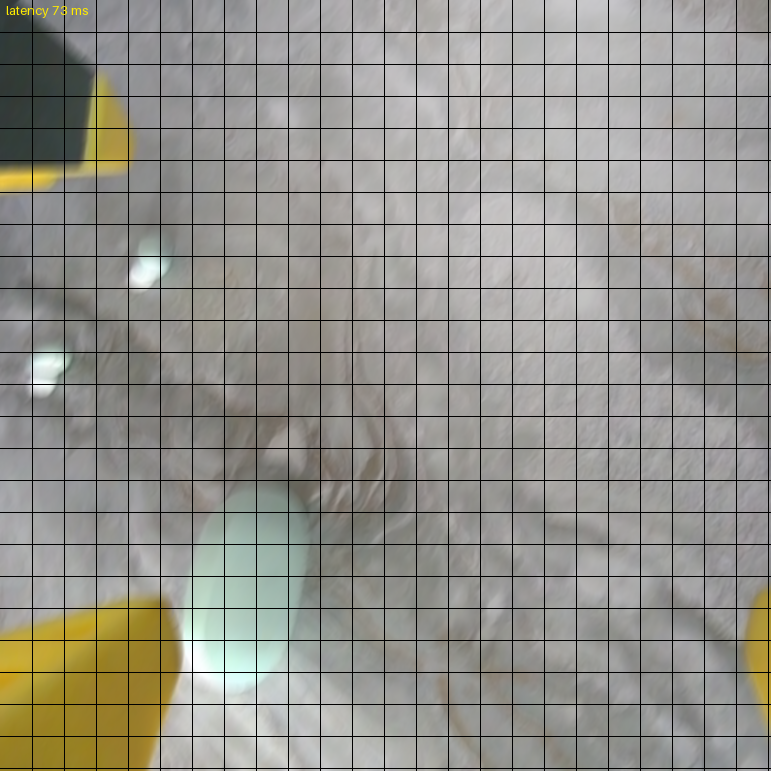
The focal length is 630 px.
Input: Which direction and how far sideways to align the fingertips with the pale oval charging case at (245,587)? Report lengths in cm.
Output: It's 6.2 centimeters left.
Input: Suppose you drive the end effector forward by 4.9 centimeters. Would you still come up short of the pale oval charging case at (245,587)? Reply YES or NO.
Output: YES
